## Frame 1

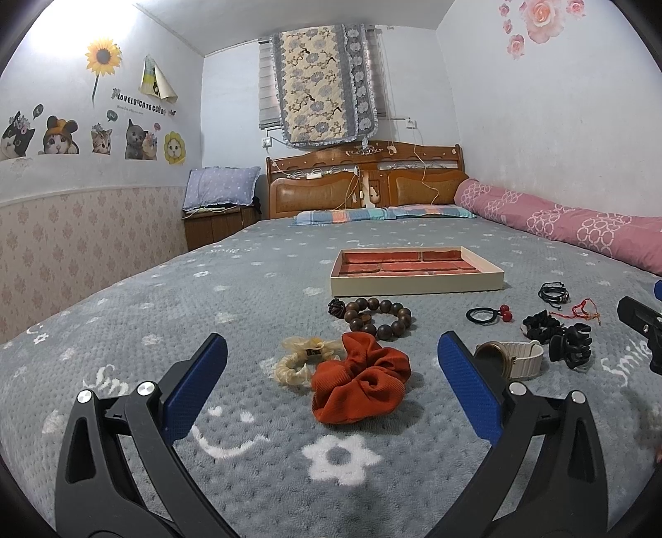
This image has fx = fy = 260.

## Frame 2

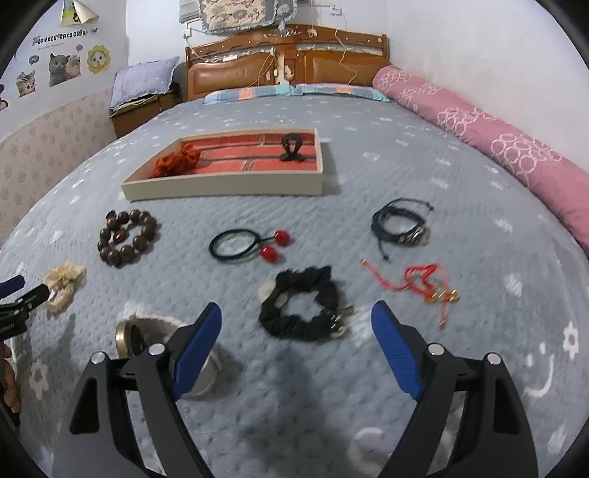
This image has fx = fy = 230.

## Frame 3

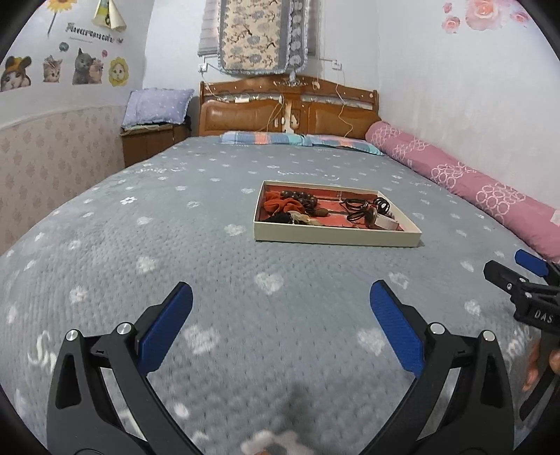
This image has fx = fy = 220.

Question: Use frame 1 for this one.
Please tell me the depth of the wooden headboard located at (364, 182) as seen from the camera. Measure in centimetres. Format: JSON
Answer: {"value_cm": 206.9}

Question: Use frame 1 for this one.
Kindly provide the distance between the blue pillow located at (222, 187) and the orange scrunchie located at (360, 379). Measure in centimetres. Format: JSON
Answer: {"value_cm": 212.4}

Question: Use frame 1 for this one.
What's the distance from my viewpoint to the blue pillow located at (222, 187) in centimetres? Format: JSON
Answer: {"value_cm": 194.6}

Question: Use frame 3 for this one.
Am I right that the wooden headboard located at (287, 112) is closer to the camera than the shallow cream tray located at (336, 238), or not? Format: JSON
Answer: {"value": false}

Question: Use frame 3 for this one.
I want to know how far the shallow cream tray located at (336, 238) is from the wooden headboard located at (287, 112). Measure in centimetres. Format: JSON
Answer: {"value_cm": 179.0}

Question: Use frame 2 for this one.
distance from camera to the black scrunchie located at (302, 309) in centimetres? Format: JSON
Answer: {"value_cm": 17.3}

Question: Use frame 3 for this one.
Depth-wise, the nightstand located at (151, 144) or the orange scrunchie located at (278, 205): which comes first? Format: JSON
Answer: {"value": "orange scrunchie"}

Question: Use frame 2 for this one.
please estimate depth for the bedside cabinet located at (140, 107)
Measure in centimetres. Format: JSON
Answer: {"value_cm": 133.1}

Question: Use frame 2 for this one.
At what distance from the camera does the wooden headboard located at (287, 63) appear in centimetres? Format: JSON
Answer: {"value_cm": 143.5}

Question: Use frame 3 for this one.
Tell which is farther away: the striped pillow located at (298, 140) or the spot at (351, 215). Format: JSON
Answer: {"value": "striped pillow located at (298, 140)"}

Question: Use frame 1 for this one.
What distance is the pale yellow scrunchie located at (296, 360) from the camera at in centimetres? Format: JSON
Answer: {"value_cm": 26.2}

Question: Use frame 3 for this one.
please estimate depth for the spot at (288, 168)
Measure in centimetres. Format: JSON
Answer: {"value_cm": 85.6}

